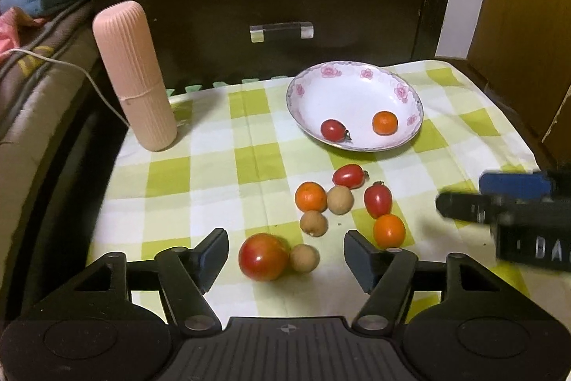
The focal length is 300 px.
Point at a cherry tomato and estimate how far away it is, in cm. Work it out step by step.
Pixel: (333, 130)
Edge pixels: (320, 130), (347, 130)
Apparent span = 347 − 320 = 27 px
Real span ≈ 3.4 cm
Distance = focal length × real span / apparent span = 300 × 3.4 / 27 = 37.8 cm
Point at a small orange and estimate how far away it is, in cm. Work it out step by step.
Pixel: (384, 122)
Edge pixels: (385, 111), (385, 135)
Apparent span = 135 − 111 = 24 px
Real span ≈ 3.1 cm
Distance = focal length × real span / apparent span = 300 × 3.1 / 24 = 38.8 cm
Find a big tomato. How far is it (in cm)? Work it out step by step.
Pixel: (264, 256)
Edge pixels: (238, 256), (289, 258)
Apparent span = √((289 − 238)² + (258 − 256)²) = 51 px
Real span ≈ 4.4 cm
Distance = focal length × real span / apparent span = 300 × 4.4 / 51 = 25.9 cm
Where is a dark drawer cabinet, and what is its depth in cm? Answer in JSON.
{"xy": [281, 0], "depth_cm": 36.8}
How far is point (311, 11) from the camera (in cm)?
38.6
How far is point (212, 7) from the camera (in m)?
0.360
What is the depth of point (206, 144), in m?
0.371
